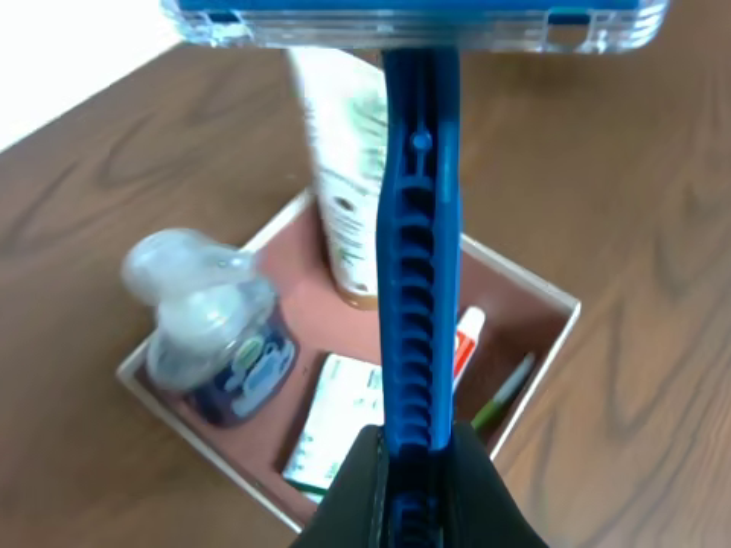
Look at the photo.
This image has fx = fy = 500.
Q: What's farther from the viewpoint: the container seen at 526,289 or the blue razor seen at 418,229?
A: It's the container.
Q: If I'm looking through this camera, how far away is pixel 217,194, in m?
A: Around 0.456 metres.
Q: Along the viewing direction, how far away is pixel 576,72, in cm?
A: About 52.9 centimetres.
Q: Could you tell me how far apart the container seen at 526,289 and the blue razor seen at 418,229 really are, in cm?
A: Roughly 25.6 centimetres in a straight line.
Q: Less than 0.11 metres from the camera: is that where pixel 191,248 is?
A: no
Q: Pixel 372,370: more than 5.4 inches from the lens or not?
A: yes
